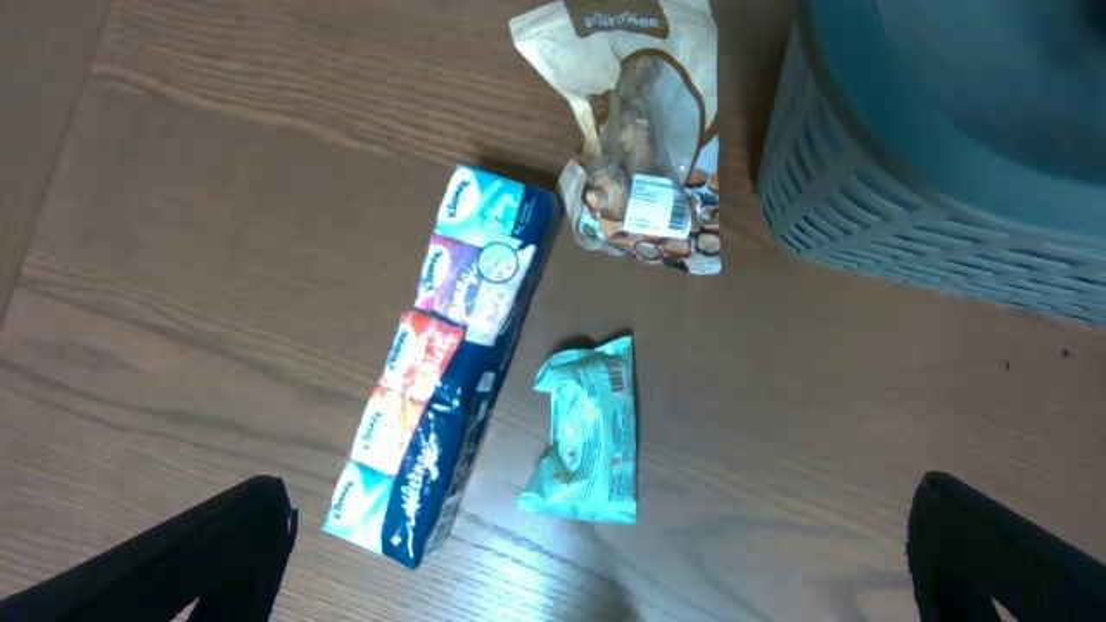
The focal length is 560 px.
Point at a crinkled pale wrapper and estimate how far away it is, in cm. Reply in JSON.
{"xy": [578, 63], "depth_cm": 39.1}
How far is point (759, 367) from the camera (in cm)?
40.5
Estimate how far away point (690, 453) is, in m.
0.41
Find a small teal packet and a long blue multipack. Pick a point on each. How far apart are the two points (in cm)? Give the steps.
Small teal packet: at (581, 489), depth ≈ 37.1 cm
Long blue multipack: at (432, 396), depth ≈ 36.4 cm
Gap across the image ≈ 11.5 cm
Depth gap = 37.1 - 36.4 = 0.7 cm
Total distance = √(gap across the image² + depth gap²) = √(11.5² + 0.7²) = 11.5 cm
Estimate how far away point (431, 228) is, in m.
0.44
